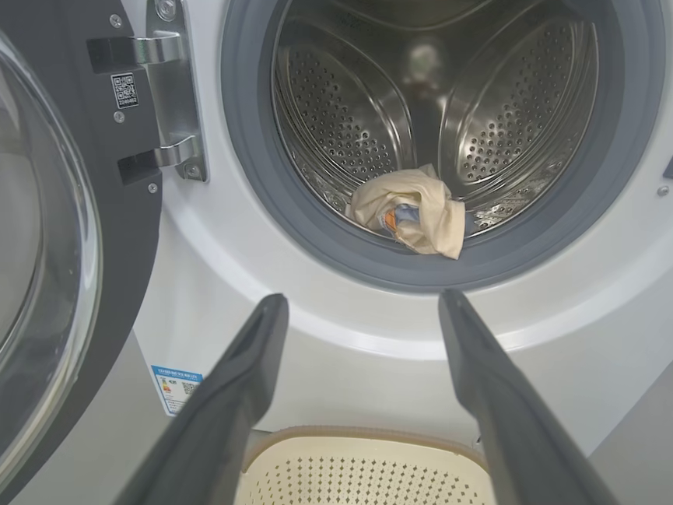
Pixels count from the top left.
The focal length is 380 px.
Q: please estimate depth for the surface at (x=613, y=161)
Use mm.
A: 267 millimetres.
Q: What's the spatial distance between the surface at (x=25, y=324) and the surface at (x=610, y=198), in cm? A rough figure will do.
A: 41 centimetres.
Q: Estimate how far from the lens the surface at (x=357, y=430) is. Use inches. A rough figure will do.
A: 17 inches.
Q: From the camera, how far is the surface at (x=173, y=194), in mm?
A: 343 millimetres.
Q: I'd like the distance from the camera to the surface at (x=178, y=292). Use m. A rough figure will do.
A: 0.40 metres.
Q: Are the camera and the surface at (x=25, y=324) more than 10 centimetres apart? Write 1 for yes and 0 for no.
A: 1
